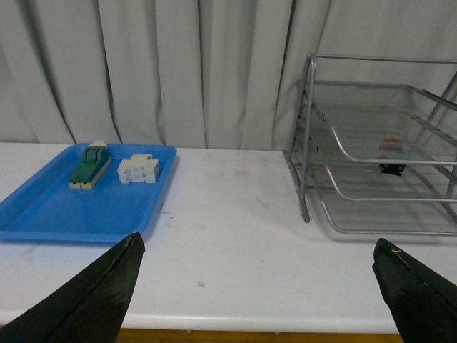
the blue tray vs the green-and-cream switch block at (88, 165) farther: the green-and-cream switch block
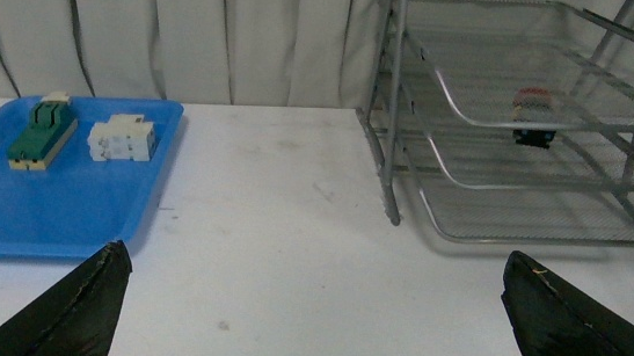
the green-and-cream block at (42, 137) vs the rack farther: the green-and-cream block
